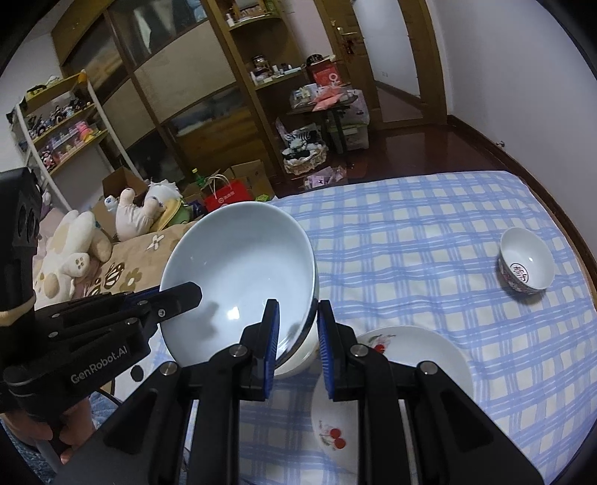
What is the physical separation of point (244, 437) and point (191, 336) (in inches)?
8.86

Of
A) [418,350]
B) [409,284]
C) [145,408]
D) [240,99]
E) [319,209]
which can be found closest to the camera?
[145,408]

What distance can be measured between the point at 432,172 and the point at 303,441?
1.491 metres

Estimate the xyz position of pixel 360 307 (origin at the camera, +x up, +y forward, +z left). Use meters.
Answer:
(-0.086, 0.313, -0.090)

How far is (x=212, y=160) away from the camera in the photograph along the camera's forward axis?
151.2cm

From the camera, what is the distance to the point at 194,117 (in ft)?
4.260

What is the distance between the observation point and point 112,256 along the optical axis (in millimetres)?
790

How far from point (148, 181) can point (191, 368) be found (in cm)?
178.2

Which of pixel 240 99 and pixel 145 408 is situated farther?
pixel 240 99

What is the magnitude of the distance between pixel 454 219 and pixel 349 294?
248 mm

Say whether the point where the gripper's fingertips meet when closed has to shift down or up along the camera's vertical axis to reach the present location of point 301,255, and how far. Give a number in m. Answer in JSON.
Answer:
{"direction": "up", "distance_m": 0.031}

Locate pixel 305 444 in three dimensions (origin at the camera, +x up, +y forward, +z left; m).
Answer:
(-0.246, 0.209, -0.010)

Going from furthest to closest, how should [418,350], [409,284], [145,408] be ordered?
[409,284], [418,350], [145,408]

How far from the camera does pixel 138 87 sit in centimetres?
98.6

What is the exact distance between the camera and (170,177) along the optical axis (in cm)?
167.4

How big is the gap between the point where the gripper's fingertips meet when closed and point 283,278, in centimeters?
3.3

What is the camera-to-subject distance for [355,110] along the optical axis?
1.309 m

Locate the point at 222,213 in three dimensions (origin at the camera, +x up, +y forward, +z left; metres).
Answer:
(0.024, 0.154, 0.052)

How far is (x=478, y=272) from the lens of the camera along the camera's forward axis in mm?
273

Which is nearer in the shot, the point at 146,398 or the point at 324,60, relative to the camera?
the point at 146,398

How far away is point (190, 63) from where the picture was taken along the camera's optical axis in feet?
3.068

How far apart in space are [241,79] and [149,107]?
2.292ft

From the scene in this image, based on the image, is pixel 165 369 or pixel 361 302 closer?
pixel 165 369

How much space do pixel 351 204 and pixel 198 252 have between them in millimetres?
385

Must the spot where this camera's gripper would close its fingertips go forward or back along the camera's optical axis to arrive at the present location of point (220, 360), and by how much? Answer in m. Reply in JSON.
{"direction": "back", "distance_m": 0.058}

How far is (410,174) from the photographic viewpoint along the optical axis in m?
1.251

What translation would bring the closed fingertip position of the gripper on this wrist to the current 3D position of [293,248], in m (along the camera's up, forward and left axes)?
(0.036, 0.020, 0.004)
